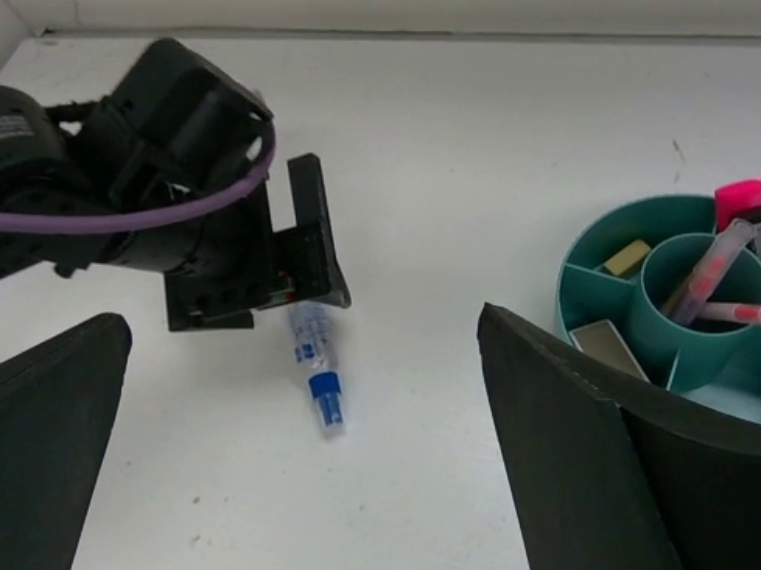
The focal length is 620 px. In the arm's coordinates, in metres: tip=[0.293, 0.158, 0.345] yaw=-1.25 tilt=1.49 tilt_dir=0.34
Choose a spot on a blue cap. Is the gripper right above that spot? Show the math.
Blue cap: pixel (326, 387)
Going straight down, the gripper lands at: (454, 542)
Gap right in the picture ≈ -0.077 m
Gap up in the picture ≈ 0.107 m
Picture right, in the arm's axes = (cos(yaw), sin(yaw)) = (cos(-1.25), sin(-1.25)) = (0.315, -0.949)
Picture up, in the arm's axes = (-sin(yaw), cos(yaw)) = (0.949, 0.315)
Move = gap right · picture right + gap up · picture up = -0.077 · (0.315, -0.949) + 0.107 · (0.949, 0.315) = (0.077, 0.107) m
Target = tip + move = (0.293, 0.158) + (0.077, 0.107) = (0.370, 0.265) m
Distance to move = √(0.077² + 0.107²) = 0.132 m
Lined up (within 0.02 m)? 0.132 ≥ 0.02, so no
